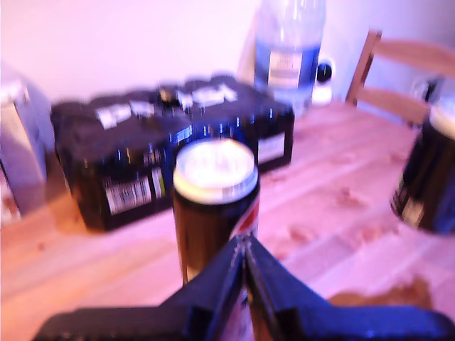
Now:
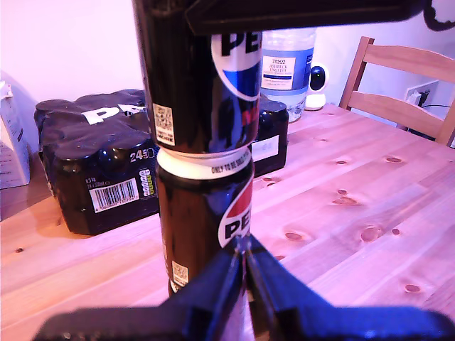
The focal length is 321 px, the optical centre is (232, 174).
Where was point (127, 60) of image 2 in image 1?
[137, 60]
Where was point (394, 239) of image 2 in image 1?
[394, 239]
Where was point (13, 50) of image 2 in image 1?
[28, 52]
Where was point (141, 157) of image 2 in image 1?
[153, 160]
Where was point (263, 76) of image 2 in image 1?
[270, 73]
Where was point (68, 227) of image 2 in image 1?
[86, 226]
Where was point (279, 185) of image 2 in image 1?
[285, 184]
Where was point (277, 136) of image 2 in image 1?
[283, 135]
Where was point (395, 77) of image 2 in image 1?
[402, 70]
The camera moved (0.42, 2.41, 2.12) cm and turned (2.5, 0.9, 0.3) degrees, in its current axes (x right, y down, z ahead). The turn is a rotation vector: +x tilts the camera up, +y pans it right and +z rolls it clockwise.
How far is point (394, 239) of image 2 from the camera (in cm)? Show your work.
In image 1: (394, 239)
Lens distortion: small
With the camera's turn undone = (394, 239) rotated by (-2.5, -0.9, -0.3) degrees = (390, 252)
Parallax in y = 252 - 239 = 13 px
Pixels from centre = 252 - 174 = 78 px
Depth = (focal length × move down - pixels from centre × move ahead) / parallax = (321 × 2.41 - 78 × 2.12) / 13 = (773.61 - 165.36) / 13 = 608.25 / 13 = 46.8 cm
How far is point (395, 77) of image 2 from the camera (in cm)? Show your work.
In image 1: (402, 70)
Lens distortion: small
With the camera's turn undone = (402, 70) rotated by (-2.5, -0.9, -0.3) degrees = (393, 85)
Parallax in y = 85 - 77 = 8 px, too small to triangulate
Depth ≈ 129.0 cm
